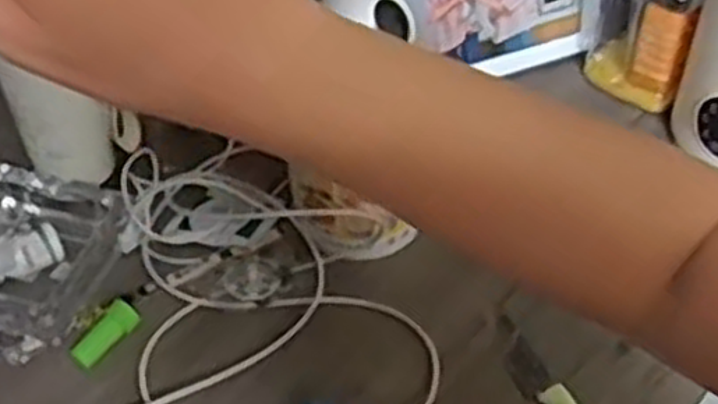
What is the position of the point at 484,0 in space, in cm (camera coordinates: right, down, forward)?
(12.2, -19.6, 94.6)

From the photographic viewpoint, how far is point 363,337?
76.8cm

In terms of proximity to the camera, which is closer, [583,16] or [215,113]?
[215,113]

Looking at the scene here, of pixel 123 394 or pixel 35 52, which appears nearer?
pixel 35 52

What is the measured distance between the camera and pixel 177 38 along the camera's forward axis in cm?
30.2

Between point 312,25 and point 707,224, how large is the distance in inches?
6.15

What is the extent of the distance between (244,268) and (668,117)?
1.424 ft

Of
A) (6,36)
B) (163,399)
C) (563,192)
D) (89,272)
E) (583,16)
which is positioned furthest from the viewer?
(583,16)

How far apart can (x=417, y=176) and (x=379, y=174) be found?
0.042 ft

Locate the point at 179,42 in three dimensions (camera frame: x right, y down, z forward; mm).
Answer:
(-55, -49, 303)

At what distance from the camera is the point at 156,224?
2.671 feet

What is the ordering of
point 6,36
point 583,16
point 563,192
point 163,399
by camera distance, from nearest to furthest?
point 6,36 → point 563,192 → point 163,399 → point 583,16

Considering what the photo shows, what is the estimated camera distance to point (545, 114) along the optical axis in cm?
36.1

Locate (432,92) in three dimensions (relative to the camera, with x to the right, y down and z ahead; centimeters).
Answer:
(2.6, -3.8, 34.2)

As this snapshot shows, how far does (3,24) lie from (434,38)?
0.672 metres

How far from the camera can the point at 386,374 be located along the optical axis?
2.465 feet

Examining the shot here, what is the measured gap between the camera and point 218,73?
31.2 centimetres

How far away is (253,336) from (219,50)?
48.2 cm

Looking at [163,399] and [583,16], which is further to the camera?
[583,16]

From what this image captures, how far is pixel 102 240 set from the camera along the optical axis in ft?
2.733

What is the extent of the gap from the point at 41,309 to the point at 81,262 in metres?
0.064

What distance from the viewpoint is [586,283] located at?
0.358 metres

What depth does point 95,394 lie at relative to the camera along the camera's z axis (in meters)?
0.734
